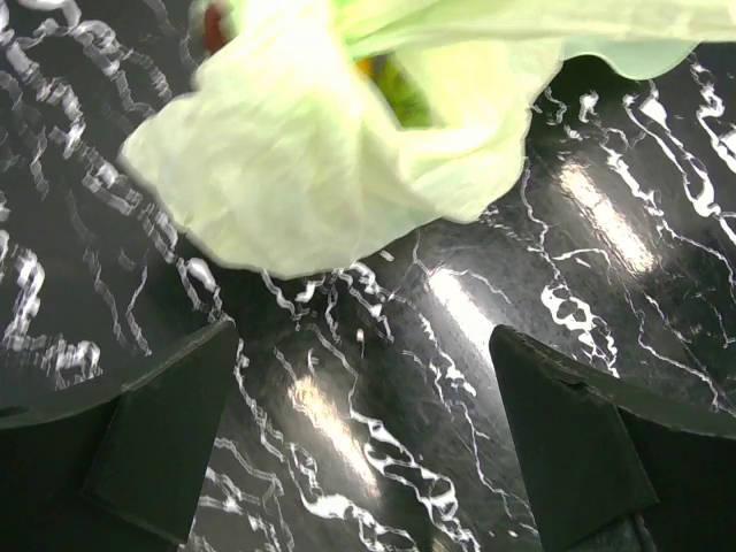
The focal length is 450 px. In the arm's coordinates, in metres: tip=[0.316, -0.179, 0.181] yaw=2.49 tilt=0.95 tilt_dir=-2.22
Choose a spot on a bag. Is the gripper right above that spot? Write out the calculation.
Bag: at (288, 167)
Going straight down, the gripper lands at: (367, 327)
Error right in the image ≈ -0.022 m
Error up in the image ≈ 0.051 m
Image right, in the arm's axes = (cos(yaw), sin(yaw)) = (cos(2.49), sin(2.49)) = (-0.795, 0.606)
Image up, in the arm's axes = (-sin(yaw), cos(yaw)) = (-0.606, -0.795)
Move = error right * image right + error up * image up = -0.022 * (-0.795, 0.606) + 0.051 * (-0.606, -0.795) = (-0.013, -0.054) m
Goal = tip + move = (0.316, -0.179) + (-0.013, -0.054) = (0.303, -0.233) m
Length of the move = sqrt((-0.013)^2 + (-0.054)^2) = 0.056 m
Lined up (within 0.02 m)? 0.056 >= 0.02, so no
